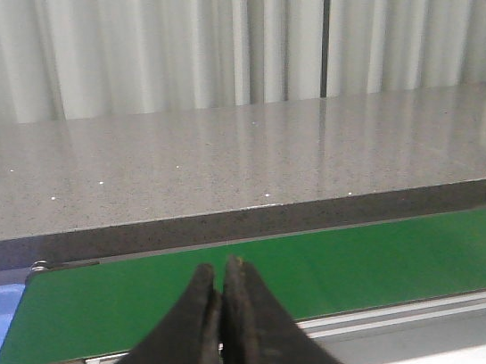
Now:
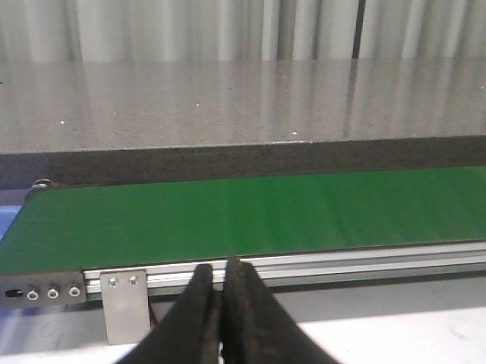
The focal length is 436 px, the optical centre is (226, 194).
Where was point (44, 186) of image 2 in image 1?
[41, 268]
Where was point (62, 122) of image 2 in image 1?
[53, 198]
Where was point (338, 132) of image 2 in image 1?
[307, 191]
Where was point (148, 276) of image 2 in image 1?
hidden
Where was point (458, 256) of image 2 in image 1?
[414, 314]
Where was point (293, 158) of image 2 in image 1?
[268, 219]
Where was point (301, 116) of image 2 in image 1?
[274, 174]
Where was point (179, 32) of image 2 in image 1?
[156, 85]
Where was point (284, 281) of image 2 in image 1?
hidden
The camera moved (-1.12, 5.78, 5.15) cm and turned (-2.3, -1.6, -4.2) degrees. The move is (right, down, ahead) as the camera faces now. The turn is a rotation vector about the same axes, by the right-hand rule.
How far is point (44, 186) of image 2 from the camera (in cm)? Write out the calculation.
Same point in image 1: (41, 268)
Lens distortion: small
With the camera's turn undone = (41, 268) rotated by (2.3, 1.6, 4.2) degrees = (52, 236)
Shift in y = 236 − 186 = 50 px
Pixels from centre = 236 − 194 = 42 px
Depth = (focal length × move down − pixels from centre × move ahead) / shift = (436 × 5.78 − 42 × 5.15) / 50 = (2520.08 − 216.3) / 50 = 2303.78 / 50 = 46.1 cm
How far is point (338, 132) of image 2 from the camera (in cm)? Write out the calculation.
Same point in image 1: (307, 191)
Lens distortion: small
With the camera's turn undone = (307, 191) rotated by (2.3, 1.6, 4.2) degrees = (320, 180)
Shift in y = 180 − 132 = 48 px
Pixels from centre = 180 − 194 = -14 px
Depth = (focal length × move down − pixels from centre × move ahead) / shift = (436 × 5.78 − (-14) × 5.15) / 48 = (2520.08 − (-72.1)) / 48 = 2592.18 / 48 = 54.0 cm
